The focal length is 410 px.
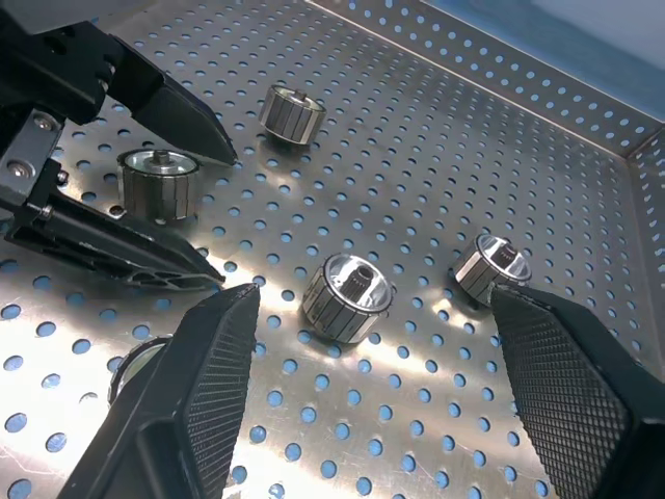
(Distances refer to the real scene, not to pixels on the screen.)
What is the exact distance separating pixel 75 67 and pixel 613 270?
34.4 centimetres

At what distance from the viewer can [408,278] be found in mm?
232

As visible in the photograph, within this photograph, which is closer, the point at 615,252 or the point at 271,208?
the point at 271,208

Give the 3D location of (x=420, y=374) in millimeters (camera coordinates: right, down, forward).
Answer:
(44, 61, 199)

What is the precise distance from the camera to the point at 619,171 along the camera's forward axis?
1.292 ft

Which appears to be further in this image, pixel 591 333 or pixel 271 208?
pixel 271 208

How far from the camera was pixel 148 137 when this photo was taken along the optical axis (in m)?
0.229

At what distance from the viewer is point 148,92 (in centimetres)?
19.0

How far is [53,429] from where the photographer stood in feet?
0.456

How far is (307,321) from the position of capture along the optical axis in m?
0.195

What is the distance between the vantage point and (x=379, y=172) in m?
0.278

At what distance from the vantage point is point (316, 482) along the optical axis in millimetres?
157

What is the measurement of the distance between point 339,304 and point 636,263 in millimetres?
270

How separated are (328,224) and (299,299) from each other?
5.5 centimetres

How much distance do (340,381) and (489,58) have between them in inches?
13.70

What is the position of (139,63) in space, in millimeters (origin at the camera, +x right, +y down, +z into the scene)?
(-85, -82, 180)

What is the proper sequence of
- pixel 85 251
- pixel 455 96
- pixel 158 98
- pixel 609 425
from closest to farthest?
pixel 609 425 < pixel 85 251 < pixel 158 98 < pixel 455 96

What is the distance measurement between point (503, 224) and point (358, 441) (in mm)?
188

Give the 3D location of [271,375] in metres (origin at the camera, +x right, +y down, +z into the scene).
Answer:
(-0.025, 0.054, 0.175)

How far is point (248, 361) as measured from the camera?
9.5 cm

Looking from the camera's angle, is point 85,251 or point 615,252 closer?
point 85,251

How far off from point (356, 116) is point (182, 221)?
16.4cm

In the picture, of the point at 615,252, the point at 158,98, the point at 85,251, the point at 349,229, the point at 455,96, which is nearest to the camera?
the point at 85,251
